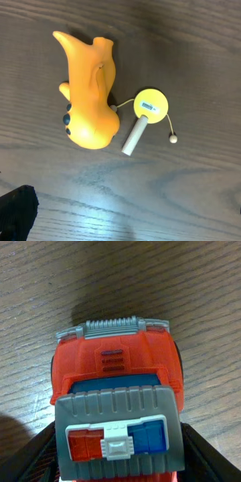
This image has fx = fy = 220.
What lateral correction lines the TCP up with the orange toy animal at 88,93?
Maybe 5.6 cm left.
What lateral correction lines the TCP up with the yellow disc toy at 150,106?
Maybe 2.1 cm right.
From where this photo was taken, how far away is the orange toy animal at 88,93?
Depth: 25.3 cm.
how far till the fingertips are even with the yellow disc toy at 150,106
Around 21.9 cm to go.
